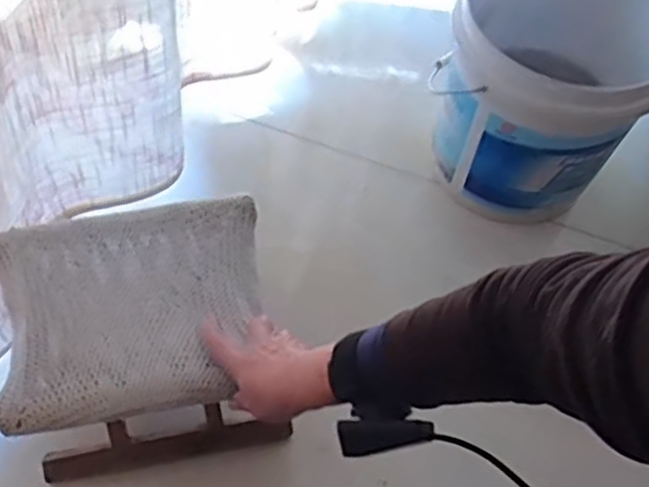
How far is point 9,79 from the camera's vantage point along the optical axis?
694 mm

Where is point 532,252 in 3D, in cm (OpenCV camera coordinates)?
(28.6, 1.4, 103.4)

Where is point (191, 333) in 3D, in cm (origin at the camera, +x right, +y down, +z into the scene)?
(-12.9, 8.7, 69.2)

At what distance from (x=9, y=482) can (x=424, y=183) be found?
0.658 metres

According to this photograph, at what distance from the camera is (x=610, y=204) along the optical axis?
1.097 m

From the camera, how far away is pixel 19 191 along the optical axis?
78.4 centimetres

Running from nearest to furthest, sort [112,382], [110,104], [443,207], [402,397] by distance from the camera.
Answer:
1. [402,397]
2. [112,382]
3. [110,104]
4. [443,207]

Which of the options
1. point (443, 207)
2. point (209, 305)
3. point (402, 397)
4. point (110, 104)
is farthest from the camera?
point (443, 207)

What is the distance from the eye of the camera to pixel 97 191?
88.6cm

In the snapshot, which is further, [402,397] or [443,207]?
[443,207]

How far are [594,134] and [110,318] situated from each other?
0.578m

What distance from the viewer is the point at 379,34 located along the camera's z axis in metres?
1.186

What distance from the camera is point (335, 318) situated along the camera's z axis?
1.060 metres

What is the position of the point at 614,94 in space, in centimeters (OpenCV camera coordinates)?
(30.7, -15.8, 81.5)

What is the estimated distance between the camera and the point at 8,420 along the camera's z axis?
2.053 feet

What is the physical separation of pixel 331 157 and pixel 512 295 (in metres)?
0.659

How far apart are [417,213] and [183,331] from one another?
48.3cm

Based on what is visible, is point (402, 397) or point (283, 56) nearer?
point (402, 397)

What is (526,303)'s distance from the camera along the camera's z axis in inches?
17.69

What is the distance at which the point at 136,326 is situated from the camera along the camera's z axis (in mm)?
691

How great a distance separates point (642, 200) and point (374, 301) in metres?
0.402

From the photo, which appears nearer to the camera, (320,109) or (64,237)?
(64,237)

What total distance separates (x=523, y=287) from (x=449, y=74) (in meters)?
0.531
